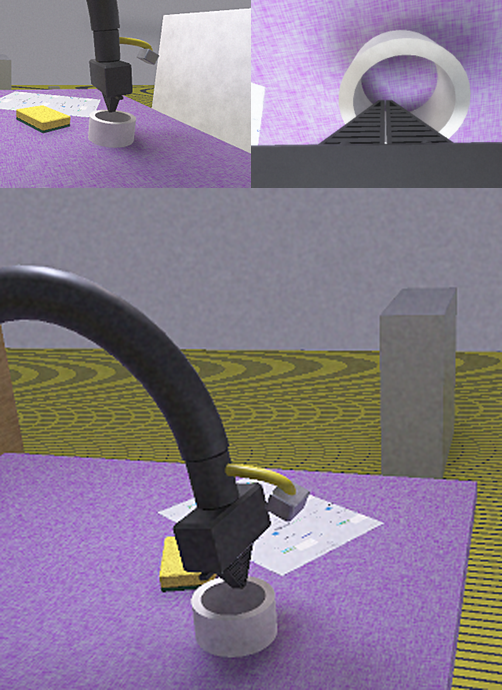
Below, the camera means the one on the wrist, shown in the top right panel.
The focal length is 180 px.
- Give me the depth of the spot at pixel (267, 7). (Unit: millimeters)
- 150 mm from the camera.
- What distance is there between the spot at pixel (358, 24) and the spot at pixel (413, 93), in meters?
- Close to 0.086 m.
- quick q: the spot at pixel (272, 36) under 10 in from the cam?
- Yes
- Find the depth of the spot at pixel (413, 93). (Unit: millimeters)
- Roughly 180 mm from the viewpoint.
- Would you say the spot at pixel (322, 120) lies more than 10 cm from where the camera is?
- Yes
